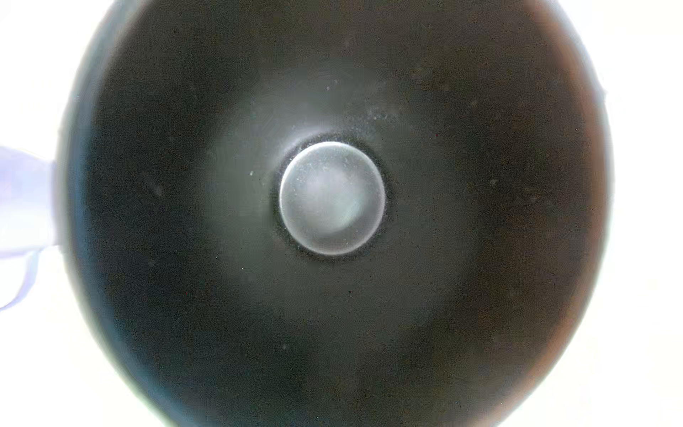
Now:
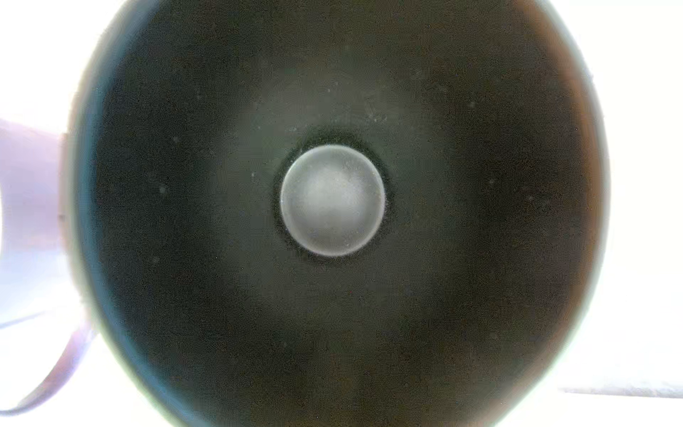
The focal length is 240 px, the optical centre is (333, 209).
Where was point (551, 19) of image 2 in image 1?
moved
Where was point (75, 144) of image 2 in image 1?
moved
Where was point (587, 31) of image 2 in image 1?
out of view
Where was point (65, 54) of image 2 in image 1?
out of view
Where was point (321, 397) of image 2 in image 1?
on the gripper
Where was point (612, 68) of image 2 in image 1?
out of view
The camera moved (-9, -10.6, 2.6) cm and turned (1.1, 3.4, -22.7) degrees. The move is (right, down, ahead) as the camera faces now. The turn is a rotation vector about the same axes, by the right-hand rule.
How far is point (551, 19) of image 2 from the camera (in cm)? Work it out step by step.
Same point in image 1: it moved, so can't triangulate
Estimated depth ≈ 5.2 cm
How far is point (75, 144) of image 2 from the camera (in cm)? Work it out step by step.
Same point in image 1: it moved, so can't triangulate
Estimated depth ≈ 4.8 cm
